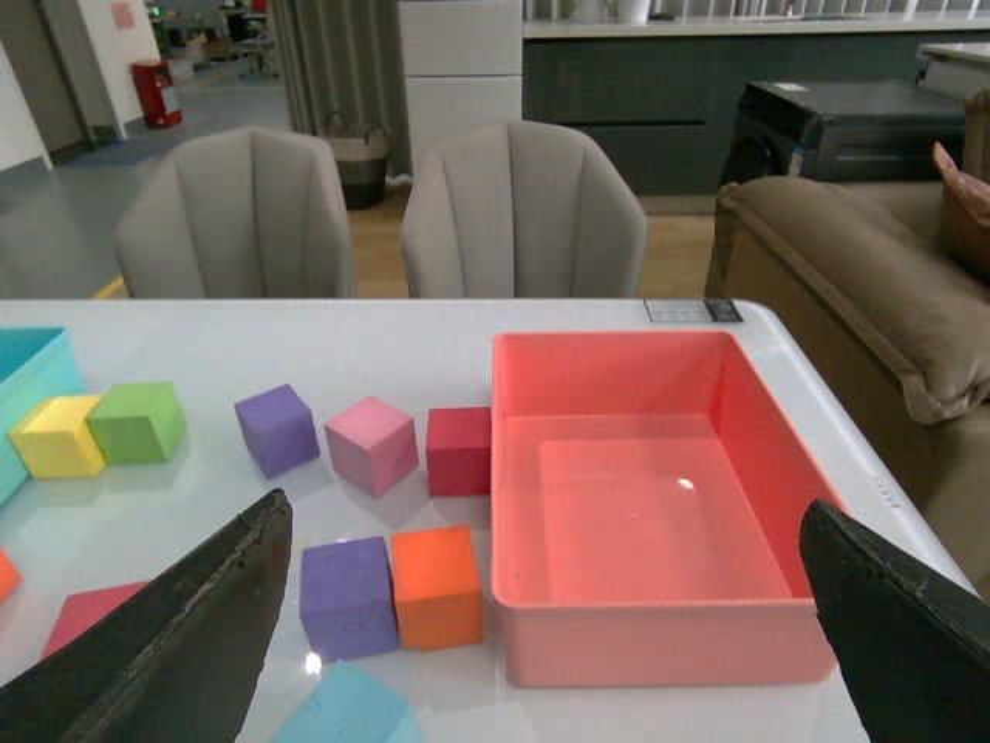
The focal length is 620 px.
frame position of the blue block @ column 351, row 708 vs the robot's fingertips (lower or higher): lower
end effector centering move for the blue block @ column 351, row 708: 0.091 m left / 0.271 m down
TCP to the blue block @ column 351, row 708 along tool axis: 0.134 m
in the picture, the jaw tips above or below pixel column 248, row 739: above
